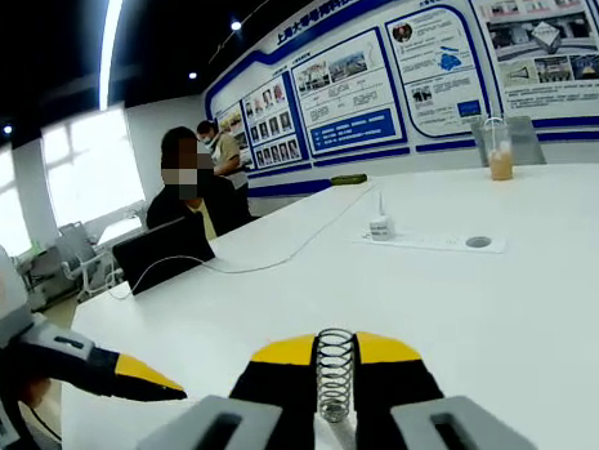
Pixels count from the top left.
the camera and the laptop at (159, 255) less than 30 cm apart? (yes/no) no
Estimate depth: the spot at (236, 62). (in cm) roughly 336.5 cm
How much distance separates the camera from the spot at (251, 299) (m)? roughly 0.392 m
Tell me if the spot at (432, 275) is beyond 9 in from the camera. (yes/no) yes
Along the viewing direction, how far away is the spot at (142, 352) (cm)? roughly 30.4 cm
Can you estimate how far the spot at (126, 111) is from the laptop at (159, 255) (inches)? roughly 179.2 in
